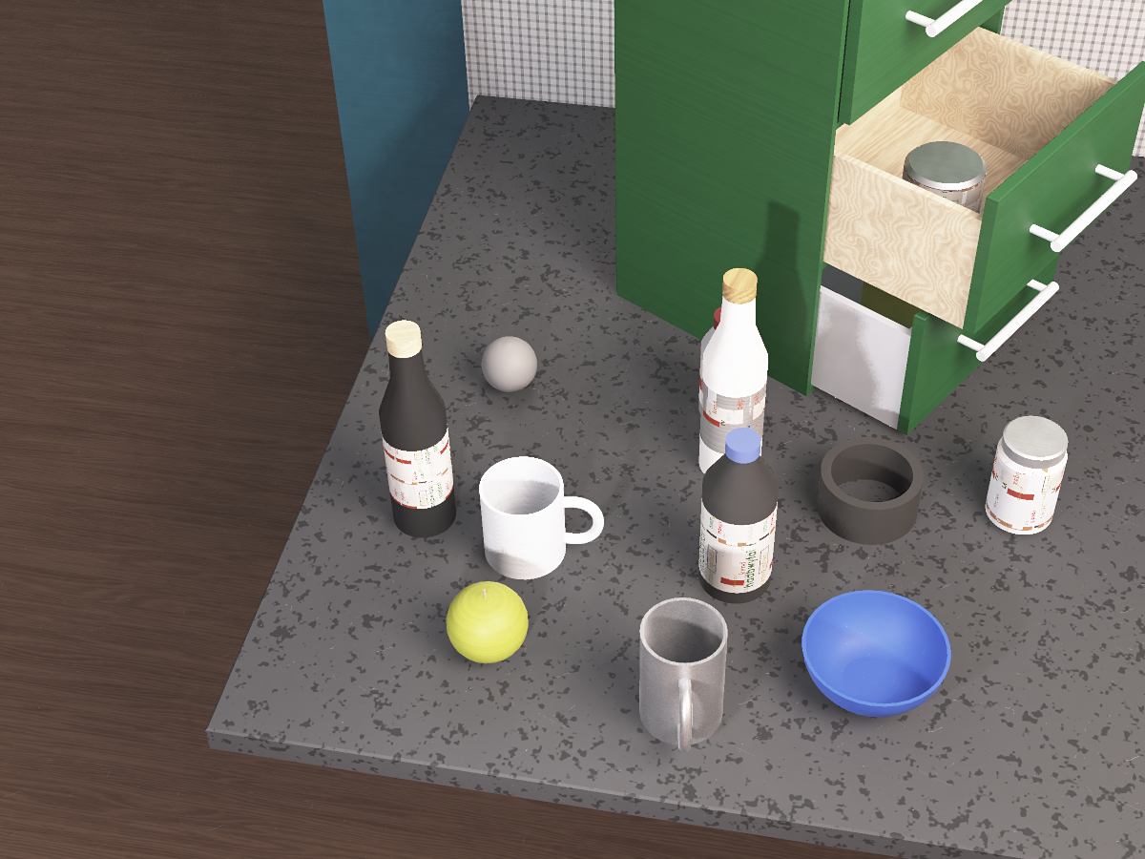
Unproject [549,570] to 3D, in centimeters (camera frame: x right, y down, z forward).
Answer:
(-2.2, 13.0, 158.2)

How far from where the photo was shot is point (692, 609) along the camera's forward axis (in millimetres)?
1424

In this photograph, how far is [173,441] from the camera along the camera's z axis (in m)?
2.912

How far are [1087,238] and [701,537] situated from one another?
67.9 centimetres

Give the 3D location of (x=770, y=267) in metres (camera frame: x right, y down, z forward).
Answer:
(0.193, -0.158, 1.676)

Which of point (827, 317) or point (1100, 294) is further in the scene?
point (1100, 294)

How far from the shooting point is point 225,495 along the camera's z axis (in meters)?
2.817

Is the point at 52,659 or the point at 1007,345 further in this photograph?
the point at 52,659

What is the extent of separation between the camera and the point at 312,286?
125.97 inches

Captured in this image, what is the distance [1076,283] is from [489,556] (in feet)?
2.418

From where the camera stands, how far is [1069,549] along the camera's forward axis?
5.217 feet

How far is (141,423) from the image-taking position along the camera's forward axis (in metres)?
2.946

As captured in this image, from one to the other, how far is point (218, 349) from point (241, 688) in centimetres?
166.0

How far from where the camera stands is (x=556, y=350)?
71.07 inches

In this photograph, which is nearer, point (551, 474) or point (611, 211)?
point (551, 474)

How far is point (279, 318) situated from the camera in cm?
313.7

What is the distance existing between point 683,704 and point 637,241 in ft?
1.959
